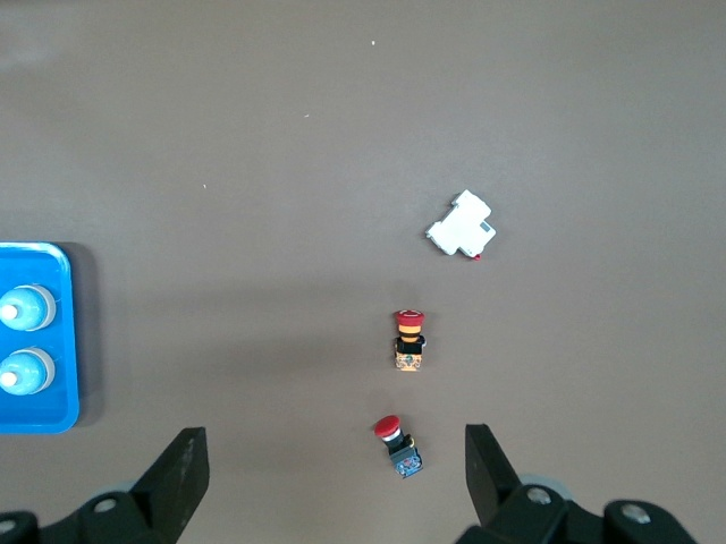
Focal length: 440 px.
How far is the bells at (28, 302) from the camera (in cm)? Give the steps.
True size ≈ 6.1 cm
Endpoints: (28, 286), (28, 331)
Size in the image = 331 - 286 = 45 px
Distance from the camera = focal length * true size / size in the image = 440 * 6.1 / 45 = 59.6 cm
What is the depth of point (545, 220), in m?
0.585
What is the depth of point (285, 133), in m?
0.582
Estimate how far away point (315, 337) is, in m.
0.607
